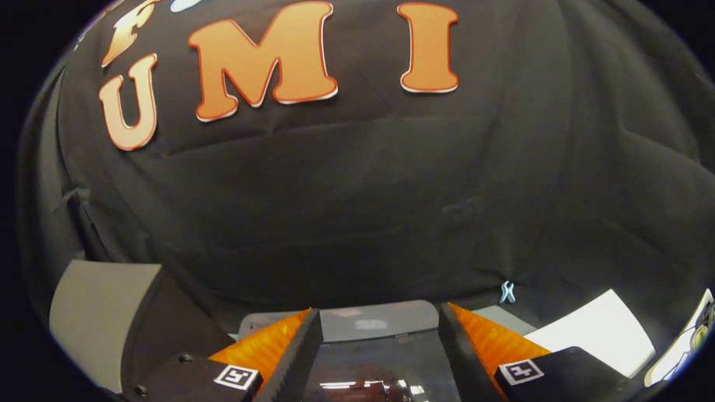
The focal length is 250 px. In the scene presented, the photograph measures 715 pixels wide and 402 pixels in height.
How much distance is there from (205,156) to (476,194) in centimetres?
82.3

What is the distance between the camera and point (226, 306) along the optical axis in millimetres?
865

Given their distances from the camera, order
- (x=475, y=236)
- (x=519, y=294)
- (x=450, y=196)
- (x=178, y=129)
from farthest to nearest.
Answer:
(x=519, y=294), (x=475, y=236), (x=450, y=196), (x=178, y=129)

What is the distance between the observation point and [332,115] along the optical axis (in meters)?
0.57

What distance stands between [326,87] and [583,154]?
889mm

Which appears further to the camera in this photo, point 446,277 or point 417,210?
point 446,277

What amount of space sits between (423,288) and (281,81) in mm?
959

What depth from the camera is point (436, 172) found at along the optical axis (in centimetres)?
69.1

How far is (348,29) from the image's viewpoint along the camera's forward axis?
454 millimetres

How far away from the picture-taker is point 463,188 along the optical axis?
73.0 centimetres

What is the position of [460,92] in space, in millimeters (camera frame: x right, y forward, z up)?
(270, 576, 340)

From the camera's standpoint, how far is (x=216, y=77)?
464 millimetres

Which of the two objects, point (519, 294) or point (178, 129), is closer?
point (178, 129)

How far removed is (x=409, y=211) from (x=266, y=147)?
460mm

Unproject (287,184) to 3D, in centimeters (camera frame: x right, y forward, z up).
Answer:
(-18.8, 64.9, 5.1)

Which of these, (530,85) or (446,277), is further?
(446,277)

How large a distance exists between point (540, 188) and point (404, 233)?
22.56 inches

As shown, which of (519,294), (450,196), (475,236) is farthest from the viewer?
(519,294)

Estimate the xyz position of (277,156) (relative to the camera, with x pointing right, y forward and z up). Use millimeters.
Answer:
(-206, 607, 130)

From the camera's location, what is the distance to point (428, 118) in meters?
0.61

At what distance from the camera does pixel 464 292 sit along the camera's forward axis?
1.00 m

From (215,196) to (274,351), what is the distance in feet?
2.18

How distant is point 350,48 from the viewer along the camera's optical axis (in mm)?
486
